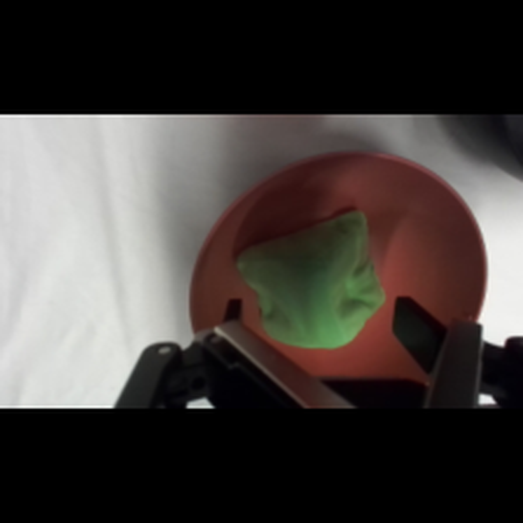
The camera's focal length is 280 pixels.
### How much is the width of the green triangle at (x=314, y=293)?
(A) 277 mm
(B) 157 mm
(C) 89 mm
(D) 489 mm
(C) 89 mm

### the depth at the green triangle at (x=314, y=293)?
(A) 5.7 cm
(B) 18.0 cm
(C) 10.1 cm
(B) 18.0 cm

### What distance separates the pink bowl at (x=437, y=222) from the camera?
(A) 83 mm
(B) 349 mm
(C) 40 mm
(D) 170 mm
(D) 170 mm

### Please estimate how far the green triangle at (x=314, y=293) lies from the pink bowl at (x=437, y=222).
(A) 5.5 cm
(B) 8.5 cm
(B) 8.5 cm

